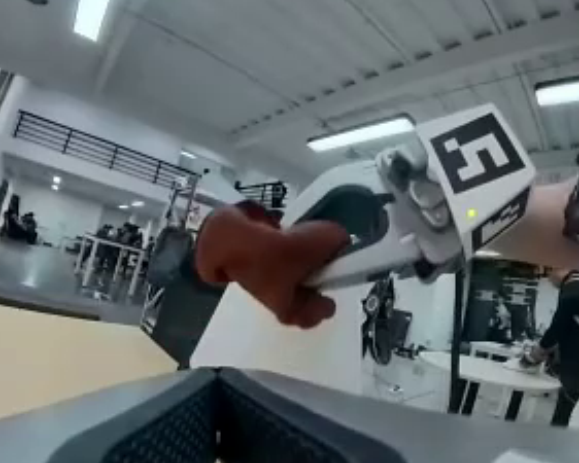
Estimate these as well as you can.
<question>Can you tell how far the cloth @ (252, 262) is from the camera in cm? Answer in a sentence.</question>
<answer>The range from the camera to the cloth @ (252, 262) is 21.2 cm.</answer>
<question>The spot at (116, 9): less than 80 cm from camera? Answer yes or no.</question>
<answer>no</answer>
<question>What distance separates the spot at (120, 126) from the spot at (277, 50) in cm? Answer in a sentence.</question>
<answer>Measured in 3D, the distance from the spot at (120, 126) to the spot at (277, 50) is 322.1 cm.</answer>
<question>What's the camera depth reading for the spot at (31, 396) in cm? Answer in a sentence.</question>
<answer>The camera's distance to the spot at (31, 396) comes out to 41.0 cm.</answer>
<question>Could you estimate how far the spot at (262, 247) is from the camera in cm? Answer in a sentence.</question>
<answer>Relative to the camera, the spot at (262, 247) sits at a depth of 21.0 cm.</answer>
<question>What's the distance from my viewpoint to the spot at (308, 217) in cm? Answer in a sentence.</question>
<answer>The distance between the lens and the spot at (308, 217) is 25.9 cm.</answer>
